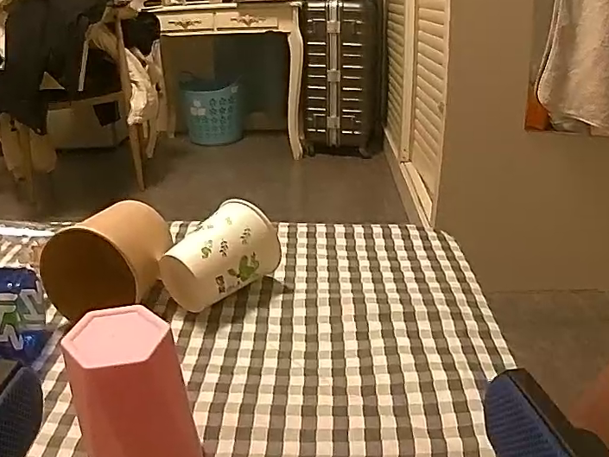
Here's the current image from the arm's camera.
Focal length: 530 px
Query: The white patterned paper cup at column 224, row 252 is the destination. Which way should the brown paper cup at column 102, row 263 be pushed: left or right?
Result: Right.
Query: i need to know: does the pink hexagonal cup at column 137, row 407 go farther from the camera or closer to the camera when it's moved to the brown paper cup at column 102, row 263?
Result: Farther.
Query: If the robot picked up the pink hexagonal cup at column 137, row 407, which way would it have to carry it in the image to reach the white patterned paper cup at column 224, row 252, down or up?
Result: Up.
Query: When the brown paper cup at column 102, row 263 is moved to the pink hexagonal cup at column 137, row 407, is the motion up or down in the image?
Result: Down.
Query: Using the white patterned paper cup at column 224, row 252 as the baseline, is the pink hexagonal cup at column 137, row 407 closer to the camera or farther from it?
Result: Closer.
